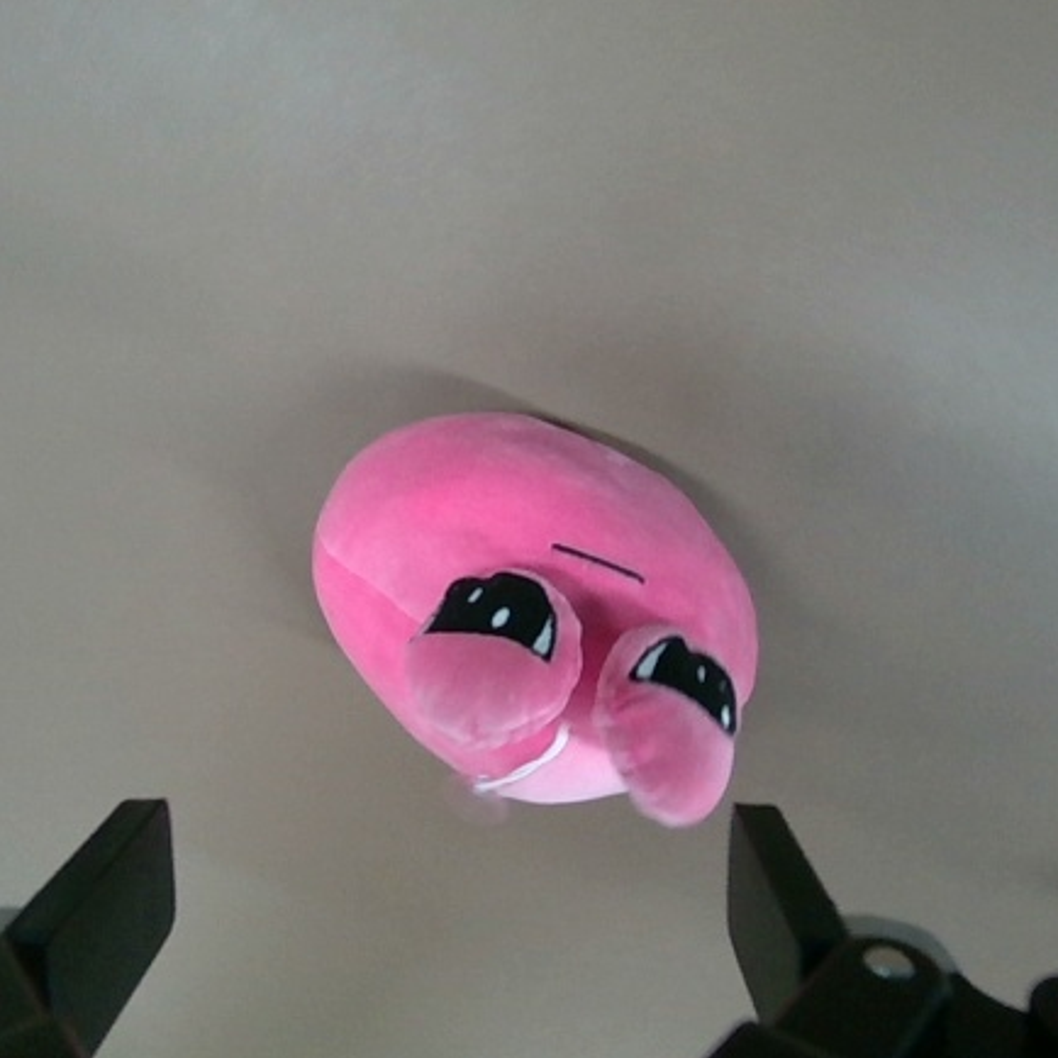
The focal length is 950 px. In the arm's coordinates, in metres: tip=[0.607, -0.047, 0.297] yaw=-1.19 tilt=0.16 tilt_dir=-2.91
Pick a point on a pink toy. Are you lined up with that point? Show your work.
Pink toy: at (527, 593)
Going straight down, the gripper lands at: (487, 586)
Gap right in the picture ≈ 0.013 m
Gap up in the picture ≈ -0.002 m
Picture right, in the arm's axes = (cos(yaw), sin(yaw)) = (cos(-1.19), sin(-1.19)) = (0.372, -0.928)
Picture up, in the arm's axes = (-sin(yaw), cos(yaw)) = (0.928, 0.372)
Move = gap right * picture right + gap up * picture up = 0.013 * (0.372, -0.928) + (-0.002) * (0.928, 0.372) = (0.003, -0.013) m
Target = tip + move = (0.607, -0.047) + (0.003, -0.013) = (0.610, -0.060) m
Length of the move = sqrt(0.003^2 + (-0.013)^2) = 0.013 m
Lined up (within 0.02 m)? 0.013 < 0.02, so yes
